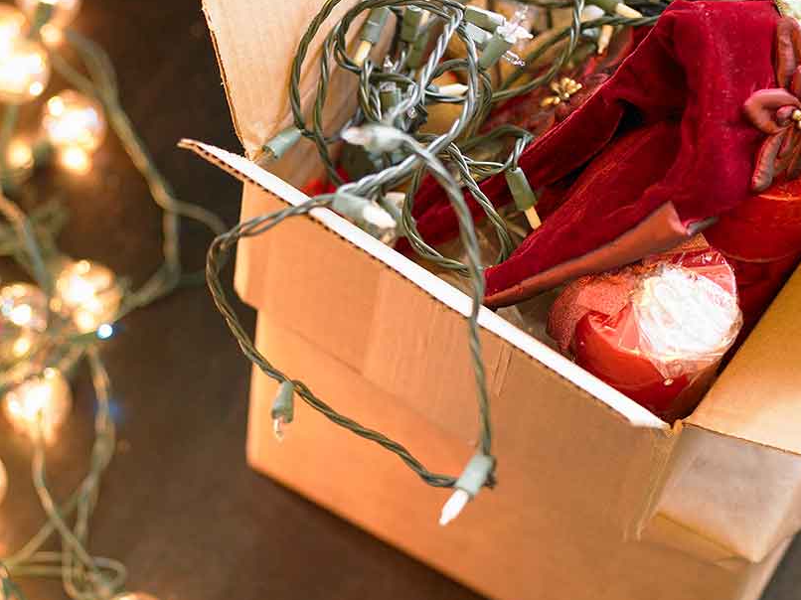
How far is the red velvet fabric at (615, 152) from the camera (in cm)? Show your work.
Edge pixels: (777, 15), (491, 301)
True size ≈ 23.9 cm
Apparent size = √((777 − 491)² + (301 − 15)²) = 404 px
Focal length ≈ 1420 px
Distance from the camera = focal length × true size / apparent size = 1420 × 23.9 / 404 = 84.0 cm
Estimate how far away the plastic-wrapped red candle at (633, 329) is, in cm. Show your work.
Edge pixels: (559, 293), (706, 389)
True size ≈ 10.3 cm
Apparent size = √((706 − 559)² + (389 − 293)²) = 176 px
Distance from the camera = focal length × true size / apparent size = 1420 × 10.3 / 176 = 83.1 cm
